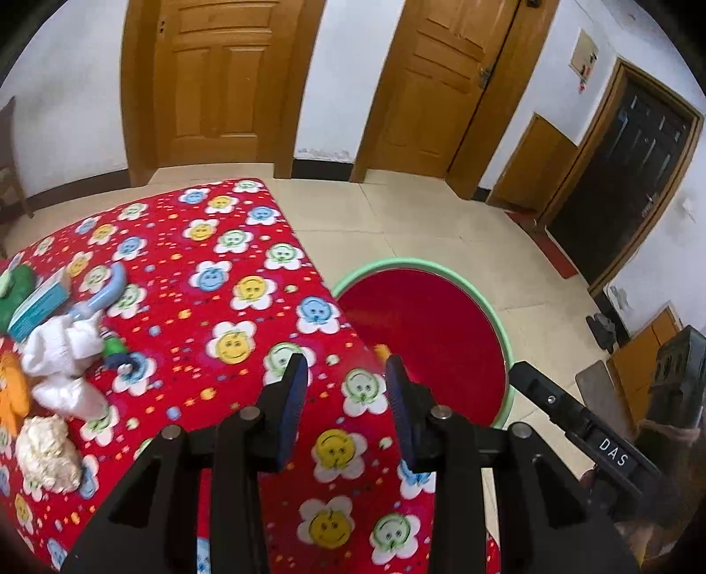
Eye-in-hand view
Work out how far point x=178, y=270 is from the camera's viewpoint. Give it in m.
0.218
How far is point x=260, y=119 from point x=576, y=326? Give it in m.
2.271
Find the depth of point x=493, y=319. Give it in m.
0.312
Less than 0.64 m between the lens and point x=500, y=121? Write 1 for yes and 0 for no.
0
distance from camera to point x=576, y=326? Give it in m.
1.253
